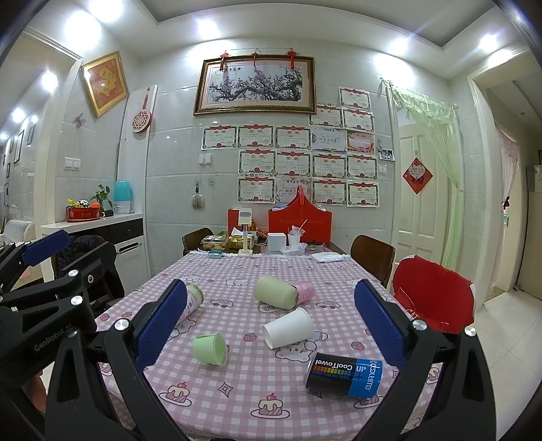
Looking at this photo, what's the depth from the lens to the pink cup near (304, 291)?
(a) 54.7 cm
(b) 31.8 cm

a

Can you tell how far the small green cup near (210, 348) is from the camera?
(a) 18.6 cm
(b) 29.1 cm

b

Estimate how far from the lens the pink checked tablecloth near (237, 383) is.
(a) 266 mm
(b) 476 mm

a

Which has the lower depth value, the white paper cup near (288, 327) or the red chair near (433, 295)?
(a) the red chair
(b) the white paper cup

b

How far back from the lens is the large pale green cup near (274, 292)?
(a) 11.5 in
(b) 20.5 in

b

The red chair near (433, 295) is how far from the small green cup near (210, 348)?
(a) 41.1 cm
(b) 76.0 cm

b

